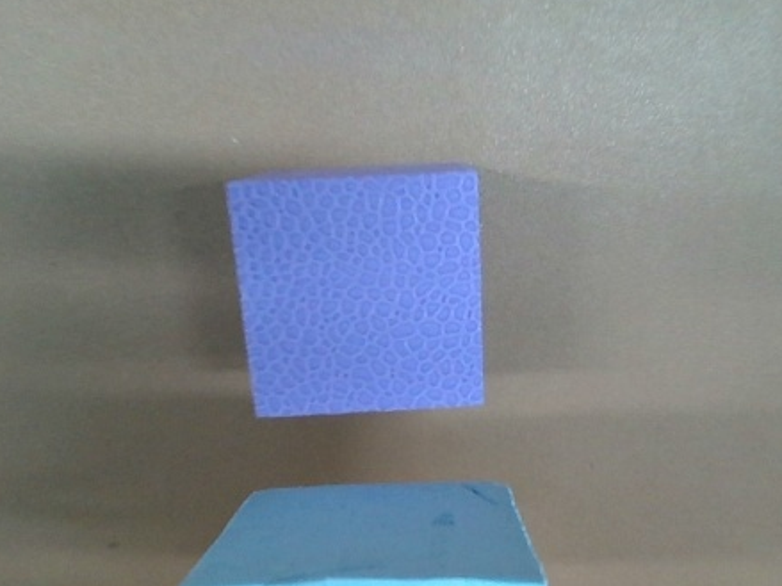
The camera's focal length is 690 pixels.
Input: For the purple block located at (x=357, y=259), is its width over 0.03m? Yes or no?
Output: yes
